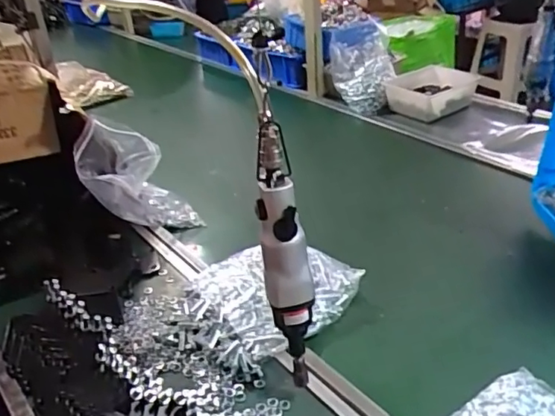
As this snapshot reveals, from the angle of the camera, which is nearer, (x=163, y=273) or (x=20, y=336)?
(x=20, y=336)

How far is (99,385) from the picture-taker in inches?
26.33

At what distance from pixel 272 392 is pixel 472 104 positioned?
1.001 metres

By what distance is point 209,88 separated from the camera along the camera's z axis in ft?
5.466

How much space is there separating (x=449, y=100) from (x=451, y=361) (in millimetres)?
778

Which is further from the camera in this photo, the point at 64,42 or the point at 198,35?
the point at 64,42

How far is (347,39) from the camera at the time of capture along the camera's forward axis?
1488mm

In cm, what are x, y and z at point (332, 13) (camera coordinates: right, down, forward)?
(15.1, -53.4, 154.3)

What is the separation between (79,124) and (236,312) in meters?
0.386

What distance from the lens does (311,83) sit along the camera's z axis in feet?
5.268

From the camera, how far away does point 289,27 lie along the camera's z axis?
5.232 feet

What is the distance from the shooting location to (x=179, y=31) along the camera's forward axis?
2.241 m

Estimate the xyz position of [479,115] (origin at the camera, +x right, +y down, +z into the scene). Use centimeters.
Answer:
(48.2, -22.0, 134.0)

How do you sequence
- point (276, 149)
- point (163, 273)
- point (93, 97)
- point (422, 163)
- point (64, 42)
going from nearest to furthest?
1. point (276, 149)
2. point (163, 273)
3. point (422, 163)
4. point (93, 97)
5. point (64, 42)

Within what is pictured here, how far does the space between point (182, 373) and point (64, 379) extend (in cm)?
14.0

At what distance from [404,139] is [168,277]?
0.665 m

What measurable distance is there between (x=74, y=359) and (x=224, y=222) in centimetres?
108.7

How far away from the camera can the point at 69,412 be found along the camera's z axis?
63.3 cm

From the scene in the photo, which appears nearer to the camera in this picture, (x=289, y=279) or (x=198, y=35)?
(x=289, y=279)

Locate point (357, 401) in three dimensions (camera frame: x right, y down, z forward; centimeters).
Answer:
(9.1, 21.8, 63.3)

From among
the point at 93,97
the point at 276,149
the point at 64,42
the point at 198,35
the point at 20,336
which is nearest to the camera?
the point at 276,149

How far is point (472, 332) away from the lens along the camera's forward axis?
2.508 feet

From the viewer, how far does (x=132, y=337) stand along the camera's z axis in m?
0.761
